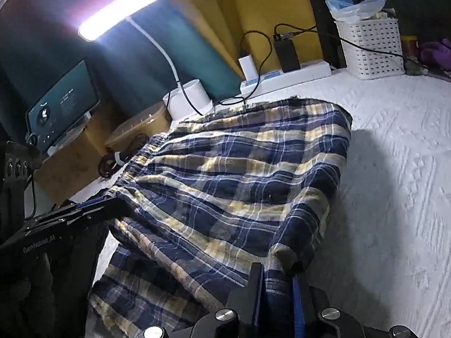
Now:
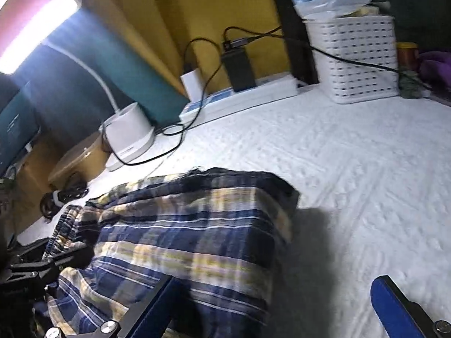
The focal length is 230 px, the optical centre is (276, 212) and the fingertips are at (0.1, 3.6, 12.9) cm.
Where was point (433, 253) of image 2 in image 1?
[433, 146]
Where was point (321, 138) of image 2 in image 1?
[356, 98]
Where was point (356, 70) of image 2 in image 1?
[374, 56]
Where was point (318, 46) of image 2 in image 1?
[348, 39]
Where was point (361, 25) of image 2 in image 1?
[377, 25]
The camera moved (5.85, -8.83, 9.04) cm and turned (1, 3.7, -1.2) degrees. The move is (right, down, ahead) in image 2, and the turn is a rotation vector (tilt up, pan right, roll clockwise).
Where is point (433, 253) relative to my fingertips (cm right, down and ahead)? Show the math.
Match in image 1: (433, 146)
Lens distortion: too large to triangulate
Depth ≈ 11.5 cm
Right of the camera ≈ 9.6 cm
Down from the camera ≈ 2.5 cm
Offset = (right, down, depth) − fingertips = (9.6, 2.5, 11.5) − (0.1, 3.6, 12.9) = (9.5, -1.1, -1.4) cm
Between the fingers? no
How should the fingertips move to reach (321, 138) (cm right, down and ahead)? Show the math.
Match in image 1: (356, 98)
Lens distortion: too large to triangulate
Depth ≈ 22.1 cm
Right of the camera ≈ 4.6 cm
Down from the camera ≈ -7.5 cm
Offset = (right, down, depth) − fingertips = (4.6, -7.5, 22.1) − (0.1, 3.6, 12.9) = (4.5, -11.1, 9.2) cm
Between the fingers? no
